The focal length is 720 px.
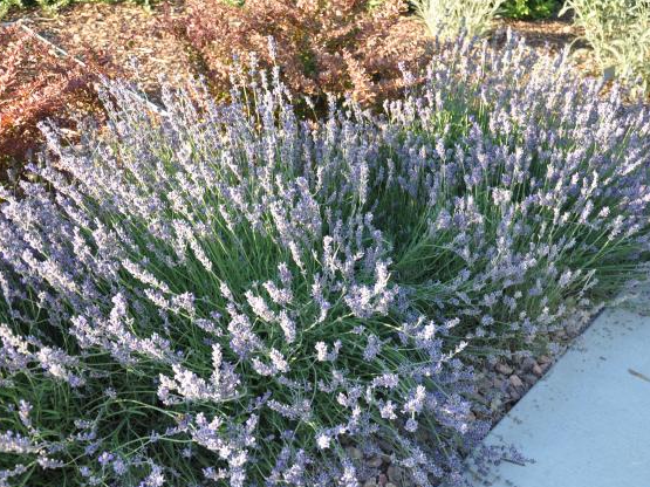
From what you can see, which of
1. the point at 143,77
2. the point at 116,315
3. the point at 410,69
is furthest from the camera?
the point at 143,77

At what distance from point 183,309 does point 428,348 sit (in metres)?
0.83

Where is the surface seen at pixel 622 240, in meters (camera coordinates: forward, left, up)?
(2.96, -1.24, 0.01)

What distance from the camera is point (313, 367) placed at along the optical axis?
2303 mm

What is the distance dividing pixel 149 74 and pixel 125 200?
10.0ft

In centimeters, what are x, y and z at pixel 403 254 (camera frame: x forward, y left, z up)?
(293, -32, -5)

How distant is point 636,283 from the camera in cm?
293

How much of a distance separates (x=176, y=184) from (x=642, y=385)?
1966 mm

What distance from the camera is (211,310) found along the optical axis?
243 centimetres

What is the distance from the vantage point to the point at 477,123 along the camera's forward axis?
3.27 metres

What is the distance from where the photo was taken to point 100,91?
10.8 ft

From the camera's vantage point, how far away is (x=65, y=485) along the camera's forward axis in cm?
203

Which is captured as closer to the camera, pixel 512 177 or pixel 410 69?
pixel 512 177

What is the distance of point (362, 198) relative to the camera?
2.59m

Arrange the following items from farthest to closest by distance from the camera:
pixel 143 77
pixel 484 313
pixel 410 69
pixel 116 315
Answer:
pixel 143 77, pixel 410 69, pixel 484 313, pixel 116 315

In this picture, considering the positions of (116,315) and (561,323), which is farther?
(561,323)

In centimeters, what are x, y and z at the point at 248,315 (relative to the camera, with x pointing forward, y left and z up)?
(238, 25, -24)

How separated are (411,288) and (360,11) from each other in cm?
201

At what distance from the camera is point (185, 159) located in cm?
248

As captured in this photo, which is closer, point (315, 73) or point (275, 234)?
point (275, 234)

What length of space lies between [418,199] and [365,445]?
50.9 inches

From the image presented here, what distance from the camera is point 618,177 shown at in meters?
3.22

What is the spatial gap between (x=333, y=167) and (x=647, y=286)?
60.2 inches
